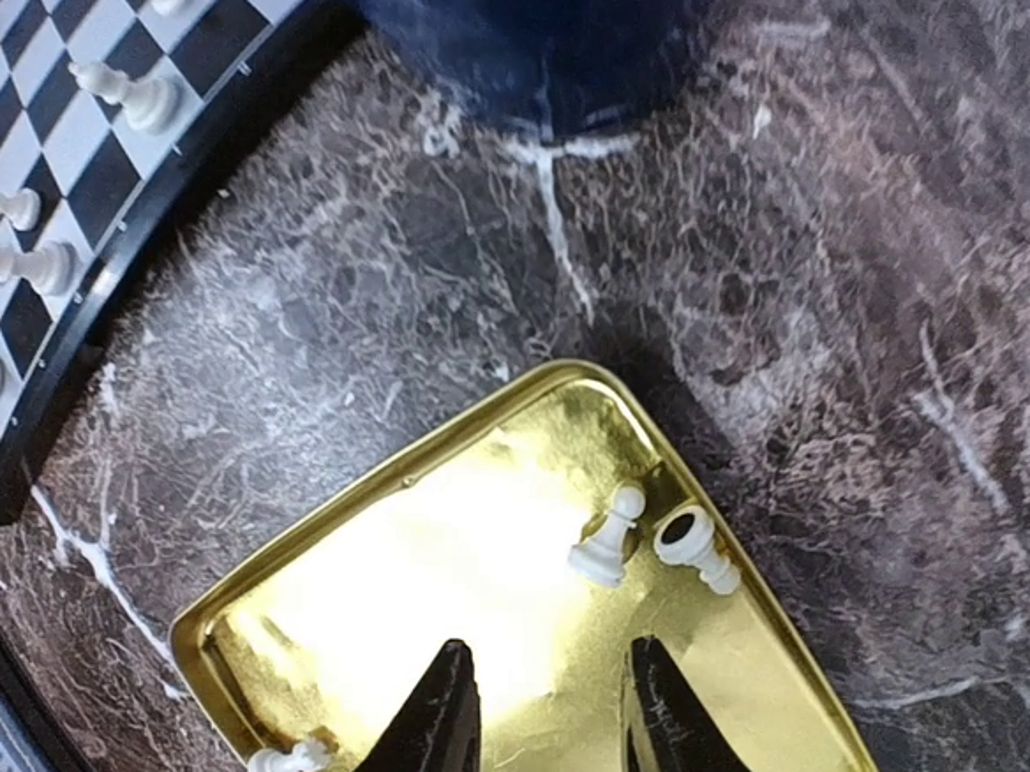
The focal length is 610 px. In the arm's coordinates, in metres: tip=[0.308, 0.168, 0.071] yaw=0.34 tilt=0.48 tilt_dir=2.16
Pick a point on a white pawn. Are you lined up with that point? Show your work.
White pawn: pixel (609, 538)
Going straight down, the gripper lands at: (575, 580)
Gap right in the image ≈ 0.008 m
Gap up in the image ≈ 0.010 m
Image right, in the arm's axes = (cos(yaw), sin(yaw)) = (cos(0.34), sin(0.34)) = (0.943, 0.333)
Image up, in the arm's axes = (-sin(yaw), cos(yaw)) = (-0.333, 0.943)
Move = gap right × image right + gap up × image up = 0.008 × (0.943, 0.333) + 0.010 × (-0.333, 0.943) = (0.004, 0.012) m
Goal = tip + move = (0.308, 0.168) + (0.004, 0.012) = (0.312, 0.180) m
Length of the move = √(0.004² + 0.012²) = 0.013 m
Lined up (within 0.02 m)? 0.013 < 0.02, so yes
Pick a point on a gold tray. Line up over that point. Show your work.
Gold tray: pixel (424, 586)
Going straight down, the gripper lands at: (575, 580)
Gap right in the image ≈ -0.042 m
Gap up in the image ≈ -0.008 m
Image right, in the arm's axes = (cos(yaw), sin(yaw)) = (cos(0.34), sin(0.34)) = (0.943, 0.333)
Image up, in the arm's axes = (-sin(yaw), cos(yaw)) = (-0.333, 0.943)
Move = gap right × image right + gap up × image up = -0.042 × (0.943, 0.333) + (-0.008) × (-0.333, 0.943) = (-0.037, -0.022) m
Goal = tip + move = (0.308, 0.168) + (-0.037, -0.022) = (0.271, 0.146) m
Length of the move = √((-0.037)² + (-0.022)²) = 0.043 m
Lined up before the move (within 0.02 m)? 0.043 ≥ 0.02, so no
